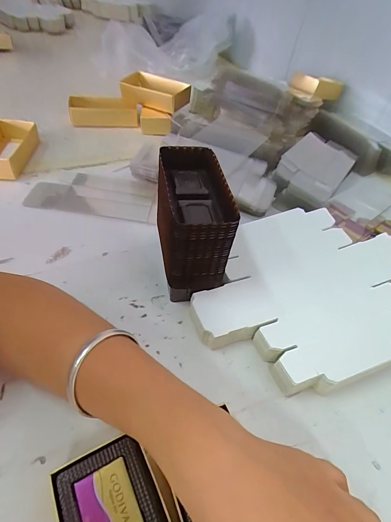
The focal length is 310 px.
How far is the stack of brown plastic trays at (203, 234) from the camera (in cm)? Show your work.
Edges: (188, 146), (188, 300)
Physical span ≈ 16.1 cm
Apparent span = 300 - 146 = 154 px
Distance = focal length * physical span / apparent span = 310 * 16.1 / 154 = 32.4 cm
